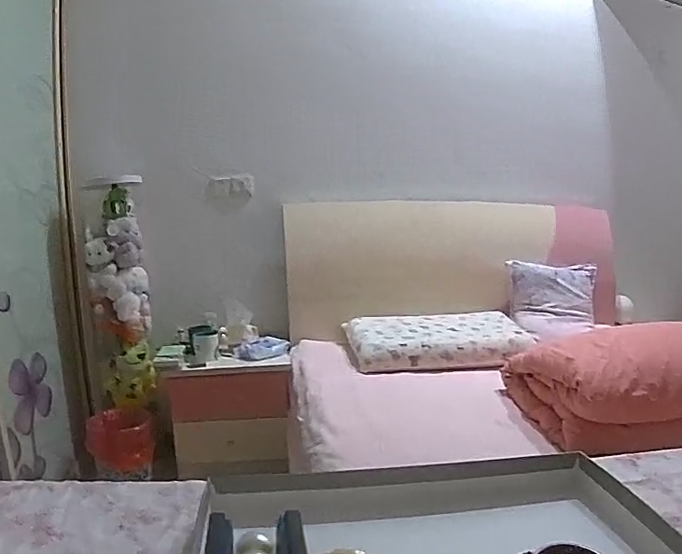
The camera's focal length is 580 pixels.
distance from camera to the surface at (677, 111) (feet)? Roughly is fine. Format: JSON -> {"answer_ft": 8}
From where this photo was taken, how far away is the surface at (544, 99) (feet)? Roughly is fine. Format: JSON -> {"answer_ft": 8}
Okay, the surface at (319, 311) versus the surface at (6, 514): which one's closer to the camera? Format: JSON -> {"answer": "surface at (6, 514)"}
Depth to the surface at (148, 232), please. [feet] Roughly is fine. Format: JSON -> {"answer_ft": 7}
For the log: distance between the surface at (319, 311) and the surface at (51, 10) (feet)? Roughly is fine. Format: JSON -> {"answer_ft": 6}
